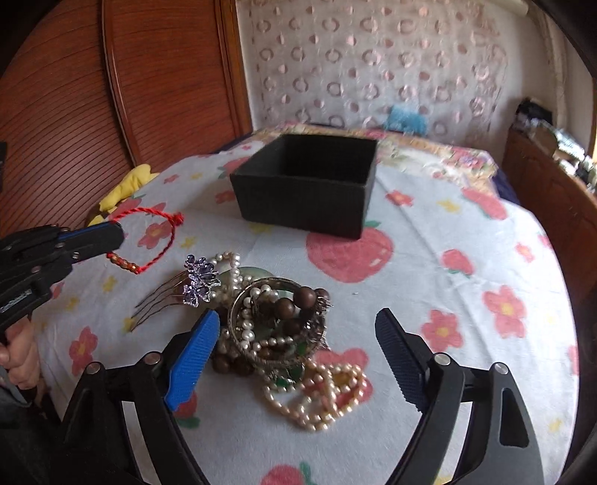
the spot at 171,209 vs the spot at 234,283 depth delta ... 11.5 cm
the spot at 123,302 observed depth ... 17.5 cm
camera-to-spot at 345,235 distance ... 20.3 cm
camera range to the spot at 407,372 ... 7.2 cm
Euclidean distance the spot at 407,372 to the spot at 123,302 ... 23.7 cm
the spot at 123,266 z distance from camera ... 13.3 cm
